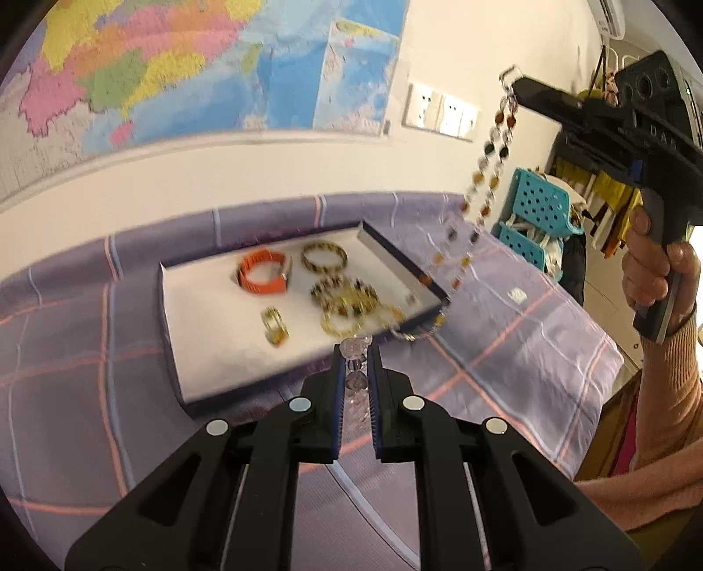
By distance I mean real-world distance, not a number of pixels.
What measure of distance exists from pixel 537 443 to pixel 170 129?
54.6cm

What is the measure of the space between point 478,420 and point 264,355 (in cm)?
21.0

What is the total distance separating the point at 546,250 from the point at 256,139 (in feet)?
3.053

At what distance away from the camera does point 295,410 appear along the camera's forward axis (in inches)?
2.91

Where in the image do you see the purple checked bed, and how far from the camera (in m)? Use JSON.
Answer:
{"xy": [527, 343], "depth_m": 0.300}

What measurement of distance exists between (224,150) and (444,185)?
0.497 meters

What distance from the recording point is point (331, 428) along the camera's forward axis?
7.0 centimetres

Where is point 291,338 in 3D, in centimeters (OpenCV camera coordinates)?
(-6.1, 5.3, 25.3)

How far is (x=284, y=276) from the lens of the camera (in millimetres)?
284

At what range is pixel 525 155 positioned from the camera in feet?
2.425

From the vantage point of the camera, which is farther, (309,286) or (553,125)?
(553,125)

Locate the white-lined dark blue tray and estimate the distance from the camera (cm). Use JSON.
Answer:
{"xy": [220, 352], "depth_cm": 22.3}

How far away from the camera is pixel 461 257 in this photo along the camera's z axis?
43.8 cm

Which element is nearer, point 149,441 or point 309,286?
point 149,441

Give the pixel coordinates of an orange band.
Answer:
(259, 275)

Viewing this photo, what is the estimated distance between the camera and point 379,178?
48.3cm

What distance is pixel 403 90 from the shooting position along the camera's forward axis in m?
0.384

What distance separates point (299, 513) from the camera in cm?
13.3

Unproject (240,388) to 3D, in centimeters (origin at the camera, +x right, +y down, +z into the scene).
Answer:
(-8.4, 7.8, 17.8)

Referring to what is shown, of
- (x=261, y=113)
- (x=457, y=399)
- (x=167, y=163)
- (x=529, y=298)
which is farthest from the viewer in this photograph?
(x=529, y=298)
